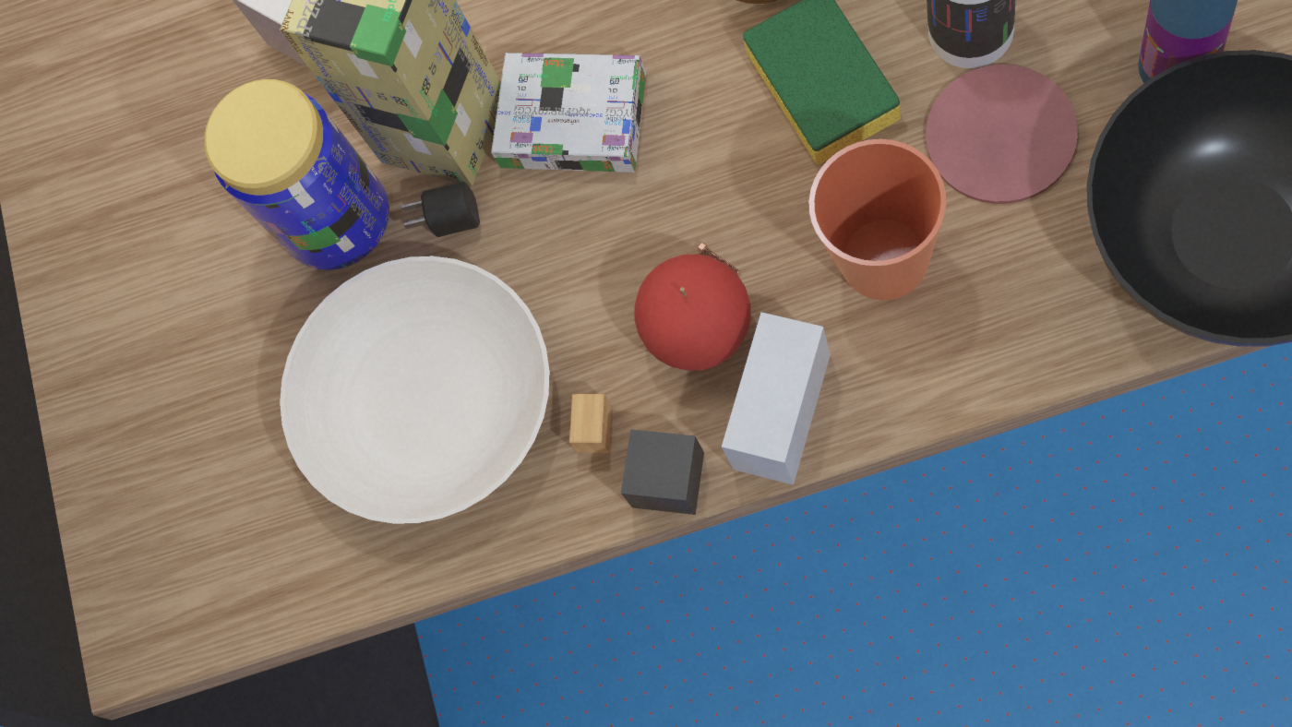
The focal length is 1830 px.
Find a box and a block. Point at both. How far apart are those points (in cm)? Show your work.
Box: at (569, 112), depth ≈ 118.7 cm
Block: at (663, 471), depth ≈ 109.2 cm
Gap across the image ≈ 23.6 cm
Depth gap = 118.7 - 109.2 = 9.5 cm
Distance = √(gap across the image² + depth gap²) = √(23.6² + 9.5²) = 25.4 cm
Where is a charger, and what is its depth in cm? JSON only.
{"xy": [446, 209], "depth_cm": 117.6}
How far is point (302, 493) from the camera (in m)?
1.170
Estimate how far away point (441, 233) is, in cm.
119.4
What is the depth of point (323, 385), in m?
1.172
